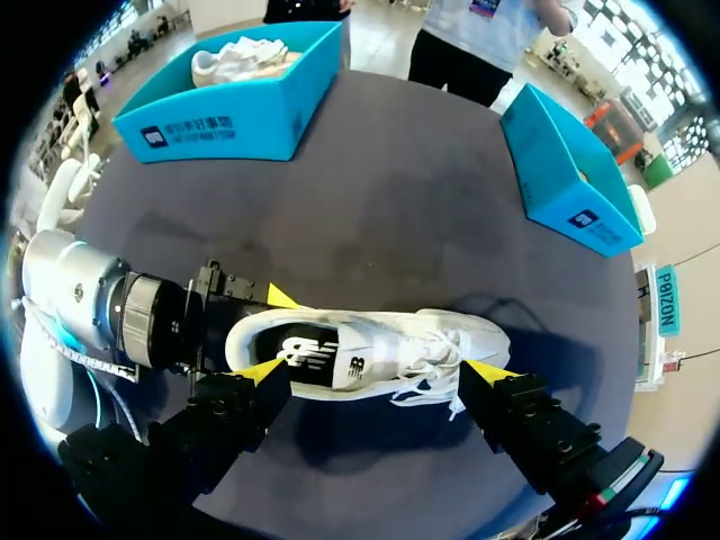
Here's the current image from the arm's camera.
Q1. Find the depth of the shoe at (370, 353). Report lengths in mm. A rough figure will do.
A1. 166

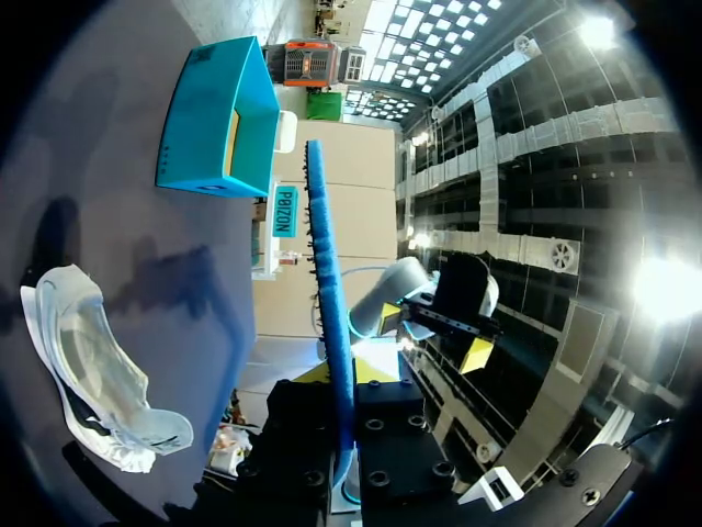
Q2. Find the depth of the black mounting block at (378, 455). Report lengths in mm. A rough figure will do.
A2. 53

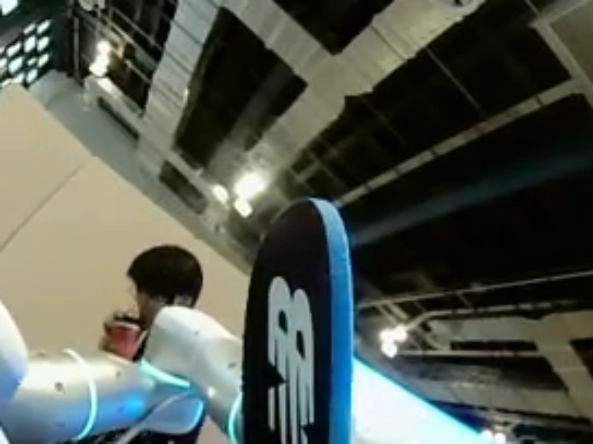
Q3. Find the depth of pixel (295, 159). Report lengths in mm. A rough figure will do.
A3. 7037

